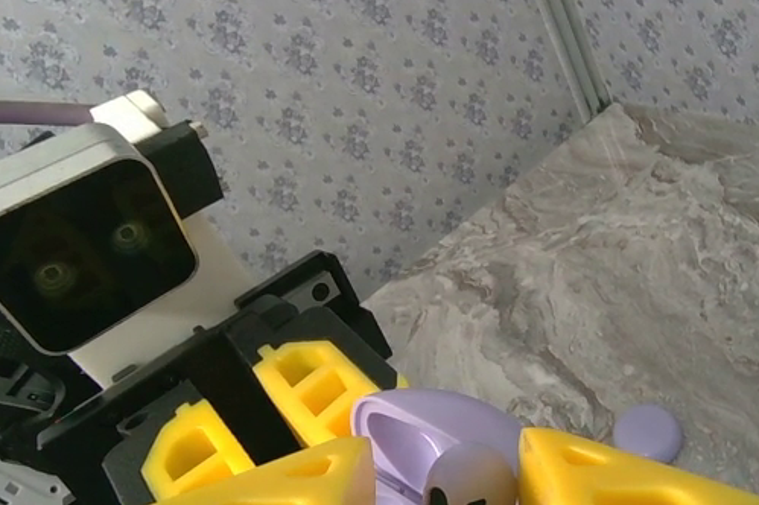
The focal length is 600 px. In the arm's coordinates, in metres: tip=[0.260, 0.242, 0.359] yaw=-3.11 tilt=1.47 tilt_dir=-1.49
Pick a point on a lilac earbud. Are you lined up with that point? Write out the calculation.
Lilac earbud: at (470, 485)
Spot straight below the gripper: (446, 459)
Offset right in the picture ≈ 0.004 m
Offset up in the picture ≈ -0.006 m
Picture right, in the arm's axes = (cos(yaw), sin(yaw)) = (cos(-3.11), sin(-3.11)) = (-1.000, -0.032)
Picture up, in the arm's axes = (-sin(yaw), cos(yaw)) = (0.032, -1.000)
Move = offset right × picture right + offset up × picture up = 0.004 × (-1.000, -0.032) + (-0.006) × (0.032, -1.000) = (-0.004, 0.006) m
New position = tip + move = (0.260, 0.242) + (-0.004, 0.006) = (0.256, 0.248) m
Distance to move = √((-0.004)² + 0.006²) = 0.007 m
Lined up (within 0.02 m)? 0.007 < 0.02, so yes
